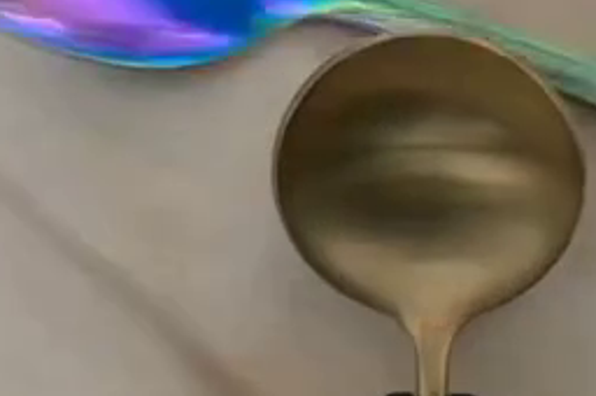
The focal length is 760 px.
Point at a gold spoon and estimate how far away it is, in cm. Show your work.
Location: (427, 164)
Edges: (334, 61), (522, 292)
Size in pixels = sqrt((522 - 334)^2 + (292 - 61)^2) = 298 px
Physical size: about 4.0 cm
Distance = focal length * physical size / size in pixels = 760 * 4.0 / 298 = 10.2 cm
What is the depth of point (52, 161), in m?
0.121
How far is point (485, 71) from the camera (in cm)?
9.9
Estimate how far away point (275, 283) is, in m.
0.117
